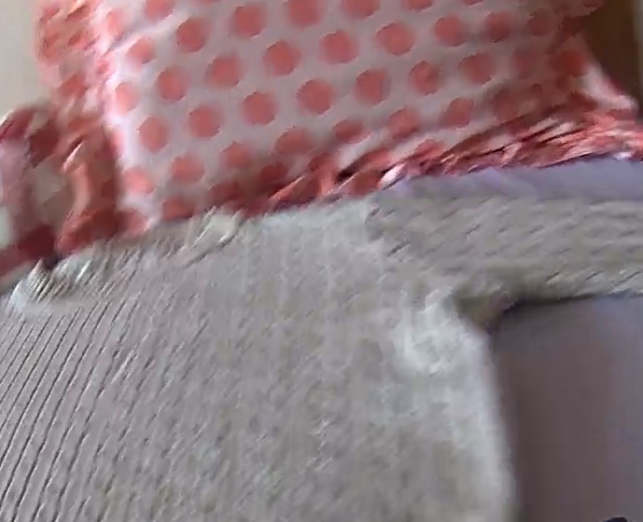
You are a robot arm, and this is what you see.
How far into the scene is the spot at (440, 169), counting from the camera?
The camera's distance to the spot at (440, 169) comes out to 18.3 in.
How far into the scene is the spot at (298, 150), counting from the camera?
The camera's distance to the spot at (298, 150) comes out to 17.9 in.
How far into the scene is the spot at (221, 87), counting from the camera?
The camera's distance to the spot at (221, 87) comes out to 17.0 in.
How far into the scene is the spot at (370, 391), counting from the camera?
The camera's distance to the spot at (370, 391) comes out to 9.7 in.
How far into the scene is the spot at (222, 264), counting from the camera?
The camera's distance to the spot at (222, 264) comes out to 15.8 in.
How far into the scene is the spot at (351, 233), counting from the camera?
The camera's distance to the spot at (351, 233) comes out to 14.9 in.
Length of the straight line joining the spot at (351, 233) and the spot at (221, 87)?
The vector from the spot at (351, 233) to the spot at (221, 87) has a length of 6.4 in.
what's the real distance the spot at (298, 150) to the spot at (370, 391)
The spot at (370, 391) lies at a distance from the spot at (298, 150) of about 10.2 in.
